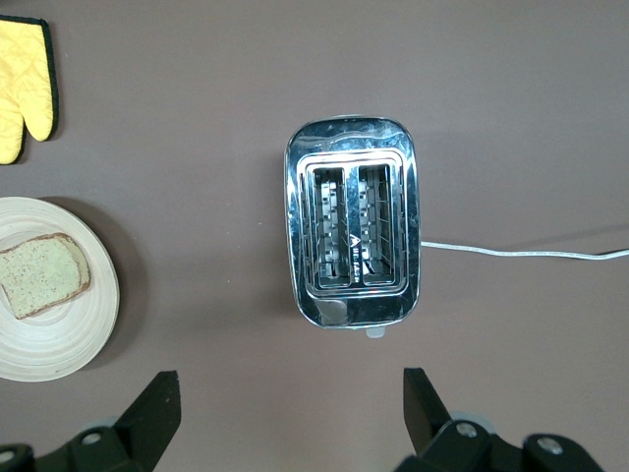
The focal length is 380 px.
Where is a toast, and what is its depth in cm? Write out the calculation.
Location: (40, 276)
Edge pixels: (29, 240), (56, 305)
Span in pixels = sqrt((56 - 29)^2 + (305 - 240)^2) = 70 px
Actual span: about 11.3 cm
Distance = focal length * actual span / span in pixels = 380 * 11.3 / 70 = 61.3 cm
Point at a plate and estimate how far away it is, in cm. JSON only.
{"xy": [50, 343], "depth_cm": 63.2}
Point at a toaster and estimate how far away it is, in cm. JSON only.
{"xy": [352, 237], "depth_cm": 43.9}
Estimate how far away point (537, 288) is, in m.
0.627
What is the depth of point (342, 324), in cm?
44.9
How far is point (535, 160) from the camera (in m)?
0.603
